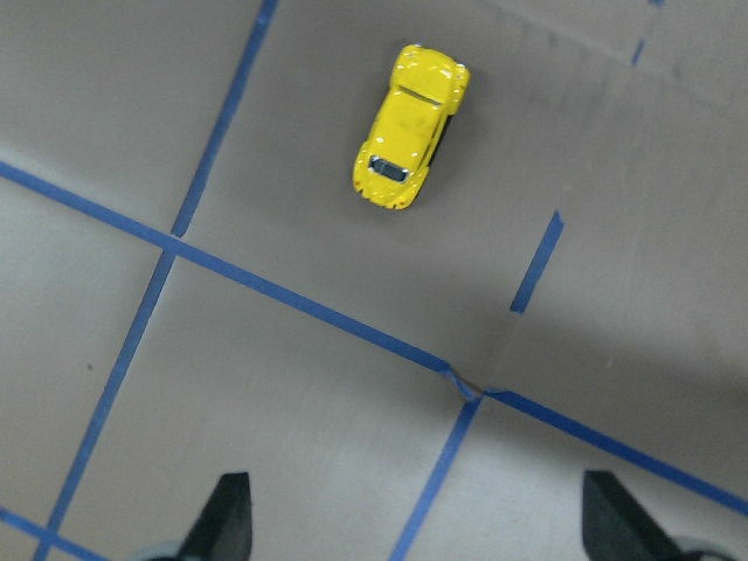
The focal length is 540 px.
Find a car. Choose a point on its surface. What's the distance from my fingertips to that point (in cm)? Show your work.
Where the fingertips would meet: at (418, 476), depth ~ 16.0 cm
Car: at (424, 96), depth ~ 35.2 cm
Forward = object depth - fingertip depth = 35.2 - 16.0 = 19.2 cm
Right of the fingertips ~ 1.8 cm
Down from the fingertips ~ -17.8 cm
Total distance = sqrt(forward**2 + right**2 + down**2) = sqrt(19.2**2 + 1.8**2 + (-17.8)**2) = 26.2 cm
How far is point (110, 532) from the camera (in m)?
0.401
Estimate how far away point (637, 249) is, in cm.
37.5
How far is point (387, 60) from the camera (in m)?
0.376
